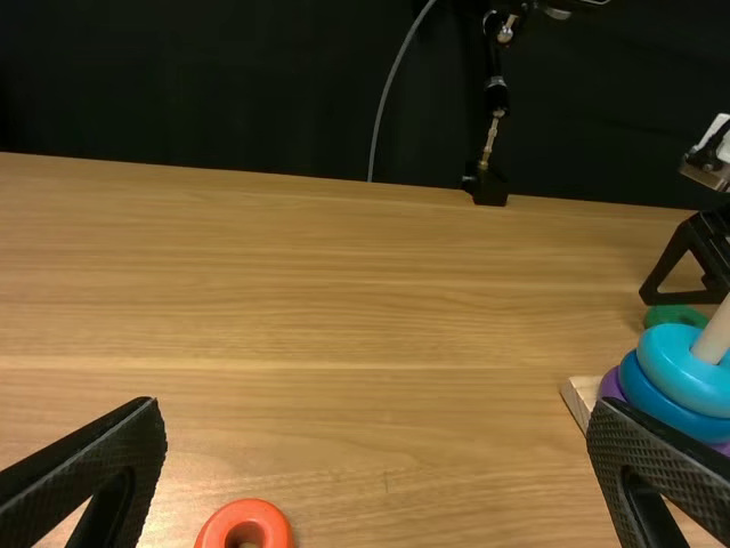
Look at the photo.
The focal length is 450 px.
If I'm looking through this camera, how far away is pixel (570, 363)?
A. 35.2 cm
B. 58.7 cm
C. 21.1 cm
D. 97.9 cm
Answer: A. 35.2 cm
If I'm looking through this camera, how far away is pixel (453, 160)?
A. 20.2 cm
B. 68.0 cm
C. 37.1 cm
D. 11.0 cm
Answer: B. 68.0 cm
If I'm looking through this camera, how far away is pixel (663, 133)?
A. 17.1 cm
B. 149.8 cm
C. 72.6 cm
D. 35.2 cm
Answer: C. 72.6 cm
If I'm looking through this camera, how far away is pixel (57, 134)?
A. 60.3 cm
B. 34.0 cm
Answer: A. 60.3 cm
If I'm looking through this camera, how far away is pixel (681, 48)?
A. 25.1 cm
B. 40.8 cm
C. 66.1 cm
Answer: C. 66.1 cm
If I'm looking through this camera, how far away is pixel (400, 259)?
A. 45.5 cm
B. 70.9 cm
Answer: A. 45.5 cm
